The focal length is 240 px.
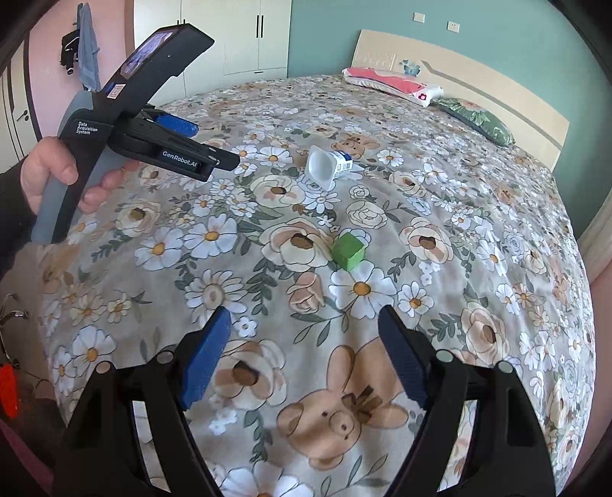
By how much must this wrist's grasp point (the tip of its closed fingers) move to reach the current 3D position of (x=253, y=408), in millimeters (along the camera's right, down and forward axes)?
(-45, 101, 38)

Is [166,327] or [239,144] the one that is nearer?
[166,327]

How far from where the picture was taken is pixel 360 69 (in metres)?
1.228

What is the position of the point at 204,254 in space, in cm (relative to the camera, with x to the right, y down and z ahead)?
(-12.5, 0.5, 27.9)

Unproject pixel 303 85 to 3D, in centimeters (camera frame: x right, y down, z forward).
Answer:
(0.0, -95.4, 111.3)

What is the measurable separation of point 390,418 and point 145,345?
0.251 m

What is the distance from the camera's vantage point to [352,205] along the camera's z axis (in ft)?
1.183

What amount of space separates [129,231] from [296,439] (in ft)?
1.164

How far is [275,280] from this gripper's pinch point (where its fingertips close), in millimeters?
140

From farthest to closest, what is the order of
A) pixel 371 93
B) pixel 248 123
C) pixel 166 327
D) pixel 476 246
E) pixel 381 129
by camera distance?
pixel 371 93, pixel 381 129, pixel 248 123, pixel 476 246, pixel 166 327

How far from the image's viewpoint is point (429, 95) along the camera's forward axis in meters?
1.050

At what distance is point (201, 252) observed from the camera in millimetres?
281

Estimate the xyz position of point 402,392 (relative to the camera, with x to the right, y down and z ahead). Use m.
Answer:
(0.096, 0.136, 0.182)

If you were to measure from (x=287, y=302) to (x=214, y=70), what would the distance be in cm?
226.3

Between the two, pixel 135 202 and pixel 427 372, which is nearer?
pixel 427 372

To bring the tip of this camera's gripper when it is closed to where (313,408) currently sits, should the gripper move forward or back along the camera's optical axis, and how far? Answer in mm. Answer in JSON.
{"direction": "forward", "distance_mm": 44}

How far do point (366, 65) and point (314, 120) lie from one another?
57.21 inches

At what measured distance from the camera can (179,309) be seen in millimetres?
226

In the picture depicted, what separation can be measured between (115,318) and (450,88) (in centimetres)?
196.5

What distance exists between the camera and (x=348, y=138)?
0.545 meters

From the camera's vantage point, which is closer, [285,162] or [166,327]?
[166,327]

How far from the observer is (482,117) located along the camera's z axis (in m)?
0.894

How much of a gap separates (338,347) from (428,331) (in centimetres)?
10.7

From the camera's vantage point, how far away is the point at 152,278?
0.806ft

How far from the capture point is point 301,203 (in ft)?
1.181

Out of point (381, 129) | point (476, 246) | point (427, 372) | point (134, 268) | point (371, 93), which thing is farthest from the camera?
point (371, 93)

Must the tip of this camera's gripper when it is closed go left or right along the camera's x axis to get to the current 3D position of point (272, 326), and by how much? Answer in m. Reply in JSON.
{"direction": "left", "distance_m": 0.032}
